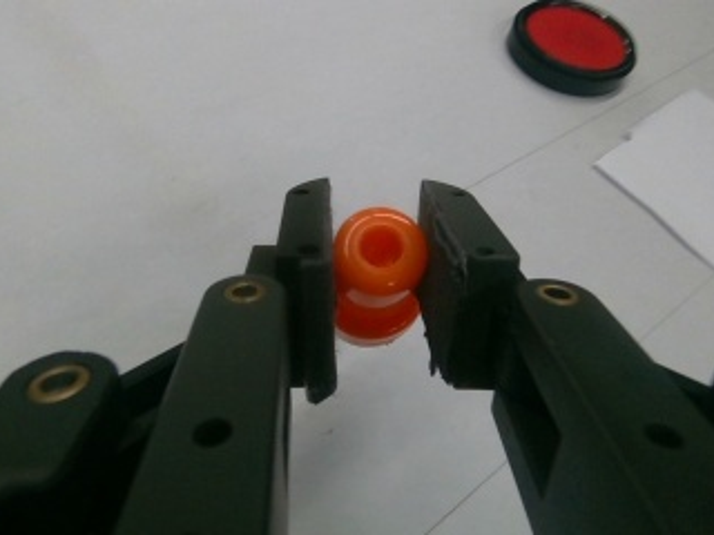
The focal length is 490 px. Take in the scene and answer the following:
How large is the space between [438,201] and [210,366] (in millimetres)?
62

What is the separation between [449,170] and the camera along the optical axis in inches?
8.62

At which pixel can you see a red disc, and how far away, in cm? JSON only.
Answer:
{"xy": [572, 41], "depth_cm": 26.4}

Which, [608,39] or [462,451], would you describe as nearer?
[462,451]

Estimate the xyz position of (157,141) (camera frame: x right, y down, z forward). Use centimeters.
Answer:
(-8.5, -5.4, 20.3)

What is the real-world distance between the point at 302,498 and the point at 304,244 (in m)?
0.092

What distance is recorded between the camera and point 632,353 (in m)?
0.067

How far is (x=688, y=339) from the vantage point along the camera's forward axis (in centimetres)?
19.3

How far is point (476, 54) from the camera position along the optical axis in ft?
0.870

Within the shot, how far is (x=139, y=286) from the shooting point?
0.169 metres

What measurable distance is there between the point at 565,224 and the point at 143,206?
0.176m

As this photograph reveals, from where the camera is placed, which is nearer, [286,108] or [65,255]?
[65,255]

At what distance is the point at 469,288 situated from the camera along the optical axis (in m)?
0.085

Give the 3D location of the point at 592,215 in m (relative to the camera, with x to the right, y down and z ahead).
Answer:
(0.105, -0.023, 0.219)

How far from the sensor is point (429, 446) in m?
0.157

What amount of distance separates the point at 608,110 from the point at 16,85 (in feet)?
0.938

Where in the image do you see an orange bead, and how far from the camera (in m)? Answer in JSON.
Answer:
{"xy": [378, 253], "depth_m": 0.107}

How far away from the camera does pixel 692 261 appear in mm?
214

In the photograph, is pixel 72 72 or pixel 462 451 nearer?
pixel 462 451
